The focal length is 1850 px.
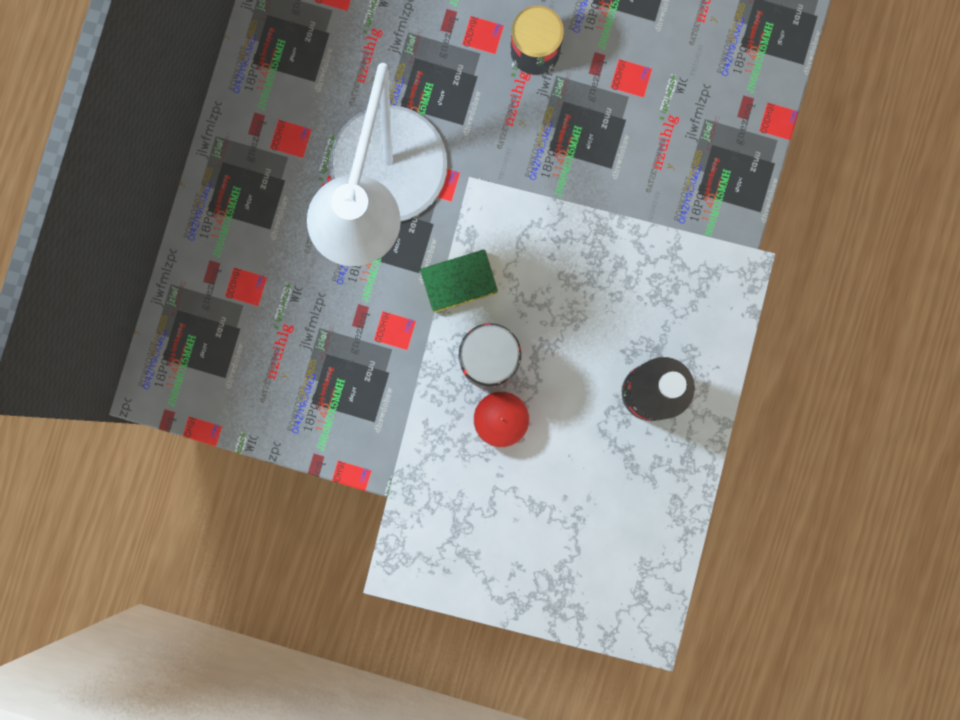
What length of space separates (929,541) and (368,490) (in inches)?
49.74

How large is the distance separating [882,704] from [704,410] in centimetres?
106.1

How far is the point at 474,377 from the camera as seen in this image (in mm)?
2286

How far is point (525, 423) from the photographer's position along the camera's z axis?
93.63 inches

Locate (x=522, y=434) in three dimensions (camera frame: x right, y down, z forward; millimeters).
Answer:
(55, 96, 2381)

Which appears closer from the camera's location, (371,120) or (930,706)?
(371,120)

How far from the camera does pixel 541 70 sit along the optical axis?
7.950ft

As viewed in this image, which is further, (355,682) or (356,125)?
(355,682)

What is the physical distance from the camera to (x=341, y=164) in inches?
95.68

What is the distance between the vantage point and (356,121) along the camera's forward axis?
7.982 ft

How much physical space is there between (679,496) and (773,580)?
2.935 ft

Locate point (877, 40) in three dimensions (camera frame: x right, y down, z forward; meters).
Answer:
(0.711, -0.572, 3.301)

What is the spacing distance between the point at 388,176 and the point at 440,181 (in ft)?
0.226

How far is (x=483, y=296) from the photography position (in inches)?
95.23

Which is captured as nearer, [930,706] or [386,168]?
[386,168]

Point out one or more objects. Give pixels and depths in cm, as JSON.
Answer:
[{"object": "can", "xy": [536, 39], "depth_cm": 233.2}, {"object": "sponge", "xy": [459, 280], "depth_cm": 240.8}]

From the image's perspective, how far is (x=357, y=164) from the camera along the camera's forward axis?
203.4 centimetres

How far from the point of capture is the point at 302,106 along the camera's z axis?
2.452m
